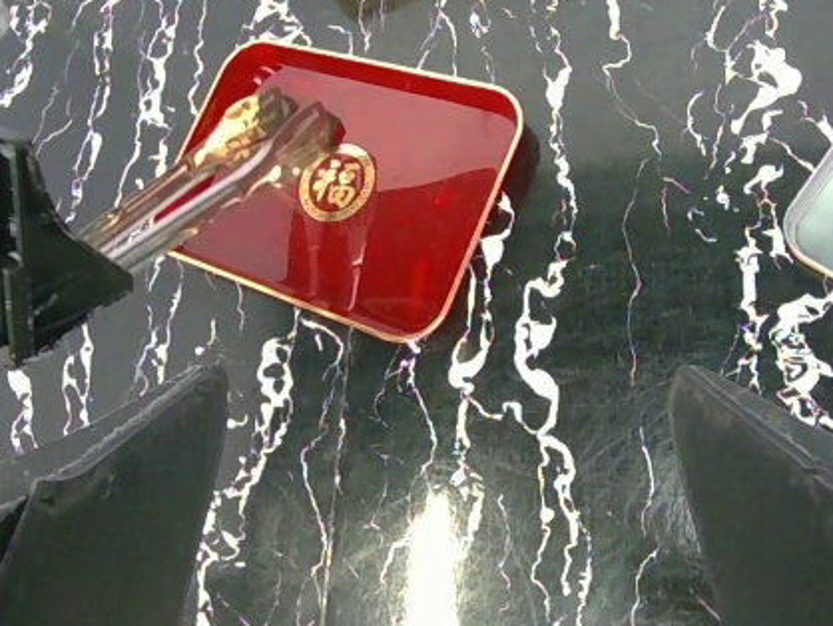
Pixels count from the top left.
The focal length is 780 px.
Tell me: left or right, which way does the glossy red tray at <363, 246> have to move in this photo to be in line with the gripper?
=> right
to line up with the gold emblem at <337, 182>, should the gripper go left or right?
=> left
